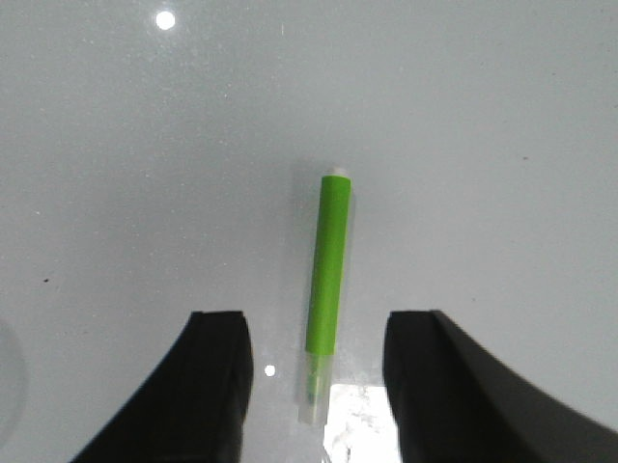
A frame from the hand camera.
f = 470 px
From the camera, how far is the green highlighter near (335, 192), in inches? 9.7 inches
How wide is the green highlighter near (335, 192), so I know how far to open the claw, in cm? 1.4 centimetres
